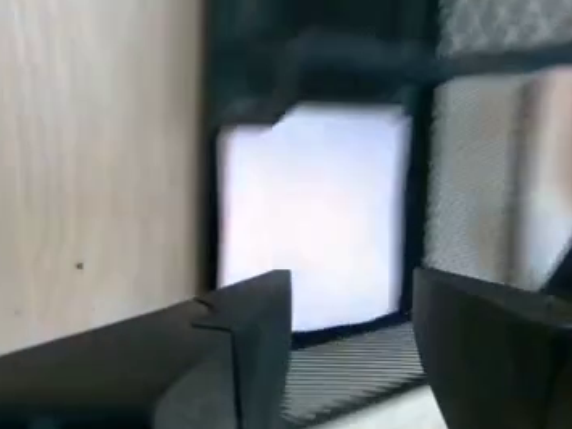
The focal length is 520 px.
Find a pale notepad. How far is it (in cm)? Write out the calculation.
Position in the image: (315, 215)
Edge pixels: (314, 105), (314, 329)
Span in pixels = 329 - 105 = 224 px
Real span ≈ 9.1 cm
Distance from the camera = focal length * real span / span in pixels = 520 * 9.1 / 224 = 21.1 cm
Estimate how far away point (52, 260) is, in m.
0.15
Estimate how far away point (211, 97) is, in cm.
17.4
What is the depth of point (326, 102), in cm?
20.0
